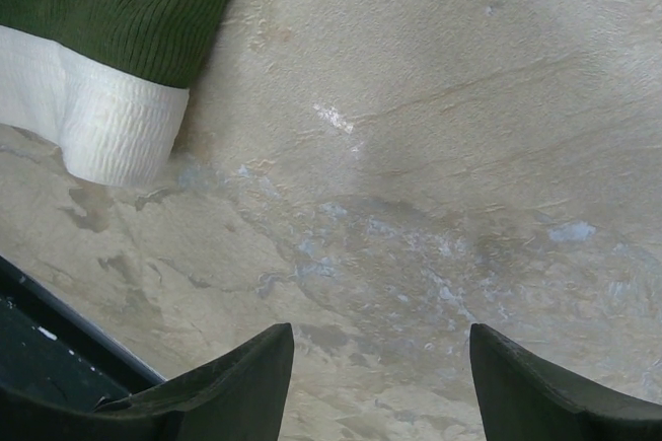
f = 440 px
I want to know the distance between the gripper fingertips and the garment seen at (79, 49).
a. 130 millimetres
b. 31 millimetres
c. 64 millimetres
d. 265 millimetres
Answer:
a
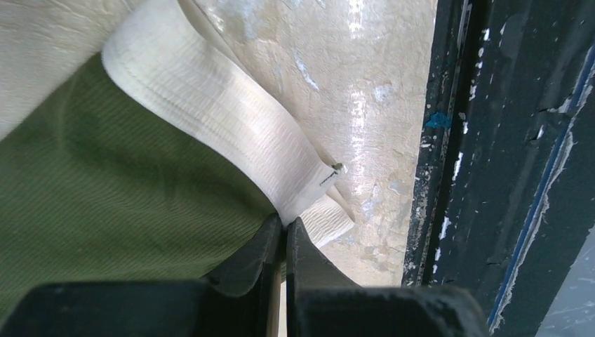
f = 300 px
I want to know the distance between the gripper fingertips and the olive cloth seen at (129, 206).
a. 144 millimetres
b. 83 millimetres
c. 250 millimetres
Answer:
b
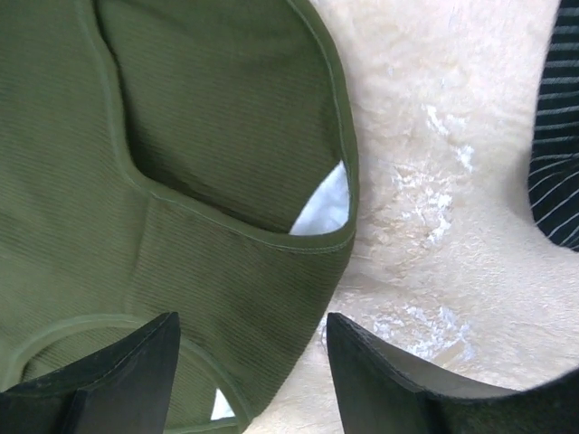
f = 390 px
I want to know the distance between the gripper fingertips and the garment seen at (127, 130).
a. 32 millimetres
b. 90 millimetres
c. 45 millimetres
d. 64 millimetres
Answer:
b
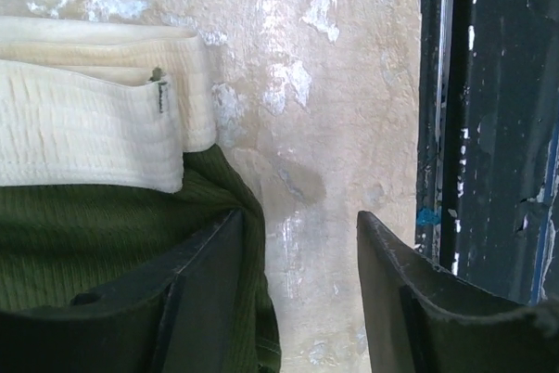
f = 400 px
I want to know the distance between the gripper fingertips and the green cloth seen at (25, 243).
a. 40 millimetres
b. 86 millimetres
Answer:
b
